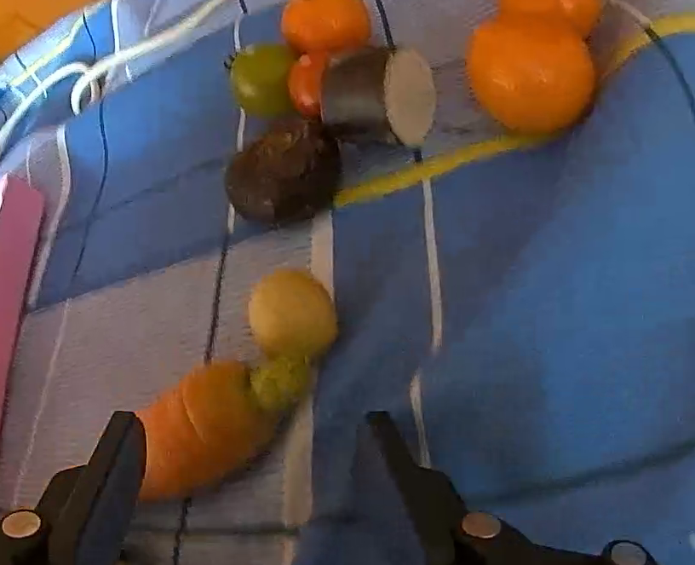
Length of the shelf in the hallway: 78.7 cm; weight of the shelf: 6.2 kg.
> Find the real distance, not the image one, between the green fruit located at 263,78 and the dark lumpy fruit located at 283,170.
I'd say 5.7 cm.
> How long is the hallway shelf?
The hallway shelf is 78.7 cm long.
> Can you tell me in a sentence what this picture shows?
A two-fingered gripper is over a striped blue and grey cloth with fruit and vegetable items, possibly toys, scattered on it.
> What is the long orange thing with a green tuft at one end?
It looks like a carrot, possibly a toy one.
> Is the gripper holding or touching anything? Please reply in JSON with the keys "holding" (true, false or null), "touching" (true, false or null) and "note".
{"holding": false, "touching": null, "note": "Nothing is gripped between the fingers; the left finger overlaps an orange item in view, but contact can't be confirmed."}
